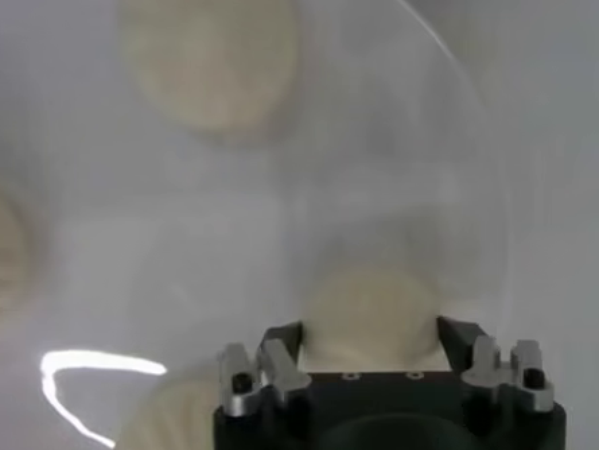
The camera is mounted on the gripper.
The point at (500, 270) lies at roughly 25.2 cm from the camera.
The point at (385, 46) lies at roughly 22.0 cm from the camera.
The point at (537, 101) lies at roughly 25.1 cm from the camera.
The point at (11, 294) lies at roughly 21.2 cm from the camera.
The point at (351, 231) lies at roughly 23.7 cm from the camera.
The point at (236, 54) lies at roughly 21.3 cm from the camera.
